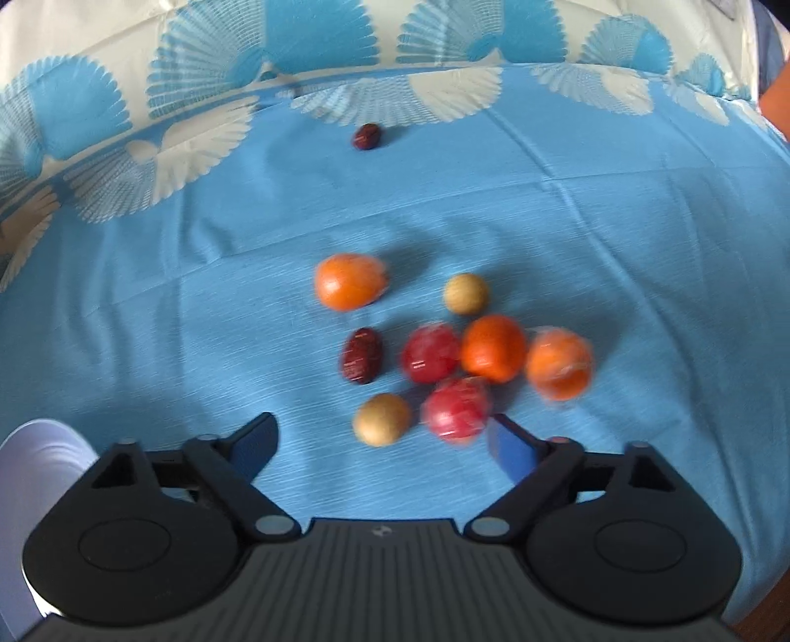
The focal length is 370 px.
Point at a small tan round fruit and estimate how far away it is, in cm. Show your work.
Location: (382, 420)
Edges: (359, 439), (404, 401)
Span in the image = sqrt((404 - 359)^2 + (439 - 401)^2) = 59 px
Real span: about 3.0 cm
Depth = focal length * real span / span in the image = 370 * 3.0 / 59 = 18.8 cm
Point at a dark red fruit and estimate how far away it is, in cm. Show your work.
Location: (363, 350)
Edges: (357, 383), (367, 328)
Span in the image = sqrt((367 - 357)^2 + (383 - 328)^2) = 56 px
Real span: about 3.0 cm
Depth = focal length * real span / span in the image = 370 * 3.0 / 56 = 19.8 cm
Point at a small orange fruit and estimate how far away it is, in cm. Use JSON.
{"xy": [561, 366], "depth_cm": 16.9}
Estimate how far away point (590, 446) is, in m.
0.171
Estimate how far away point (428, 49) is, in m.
0.358
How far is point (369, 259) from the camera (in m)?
0.209
